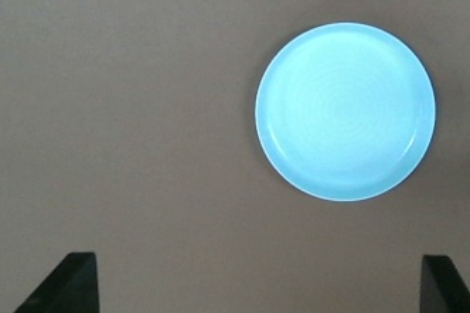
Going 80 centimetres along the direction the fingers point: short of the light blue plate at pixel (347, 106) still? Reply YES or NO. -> NO
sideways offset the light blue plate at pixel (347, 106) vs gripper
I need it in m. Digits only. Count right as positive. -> +0.067
